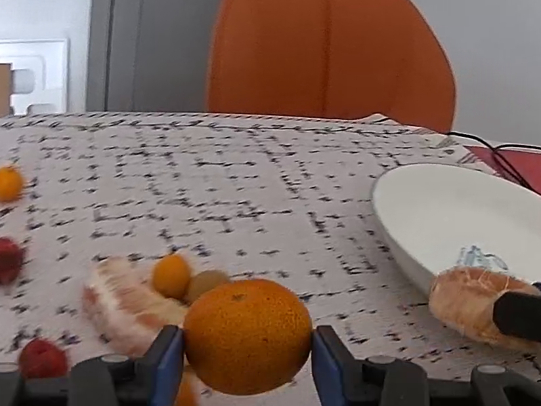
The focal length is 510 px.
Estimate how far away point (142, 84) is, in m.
1.659
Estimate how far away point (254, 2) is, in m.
0.715
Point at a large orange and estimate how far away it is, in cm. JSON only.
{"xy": [249, 329], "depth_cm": 14.1}
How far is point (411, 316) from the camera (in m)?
0.292
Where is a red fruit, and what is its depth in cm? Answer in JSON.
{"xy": [1, 255], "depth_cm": 24.6}
